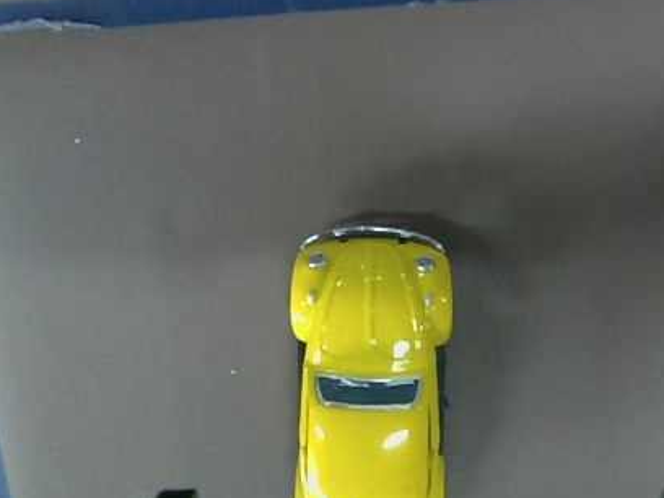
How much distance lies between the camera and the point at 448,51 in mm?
217

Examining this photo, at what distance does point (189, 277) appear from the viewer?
242 millimetres

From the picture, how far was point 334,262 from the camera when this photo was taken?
0.21 metres

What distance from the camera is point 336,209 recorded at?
23.2 cm

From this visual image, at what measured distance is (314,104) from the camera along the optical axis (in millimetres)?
225

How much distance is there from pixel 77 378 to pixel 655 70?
205mm

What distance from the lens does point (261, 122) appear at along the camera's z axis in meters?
0.23

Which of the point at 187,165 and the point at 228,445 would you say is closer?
the point at 187,165

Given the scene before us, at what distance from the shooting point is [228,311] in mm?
244

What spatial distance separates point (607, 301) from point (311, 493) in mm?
107

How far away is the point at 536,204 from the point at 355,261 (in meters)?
0.06

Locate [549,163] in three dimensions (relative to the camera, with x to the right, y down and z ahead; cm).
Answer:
(6.5, -2.6, 22.3)

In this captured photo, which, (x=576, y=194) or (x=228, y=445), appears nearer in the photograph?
(x=576, y=194)

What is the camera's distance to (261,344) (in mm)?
245

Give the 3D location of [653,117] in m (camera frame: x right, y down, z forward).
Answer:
(0.094, -0.038, 0.217)

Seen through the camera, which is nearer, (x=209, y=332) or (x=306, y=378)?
(x=306, y=378)

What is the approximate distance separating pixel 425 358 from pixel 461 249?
0.131 feet

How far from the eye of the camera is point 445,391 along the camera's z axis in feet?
0.80

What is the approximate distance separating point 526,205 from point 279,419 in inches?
4.18

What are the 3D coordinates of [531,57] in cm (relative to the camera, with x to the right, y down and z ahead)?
(5.8, -5.5, 21.6)

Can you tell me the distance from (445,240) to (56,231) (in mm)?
122
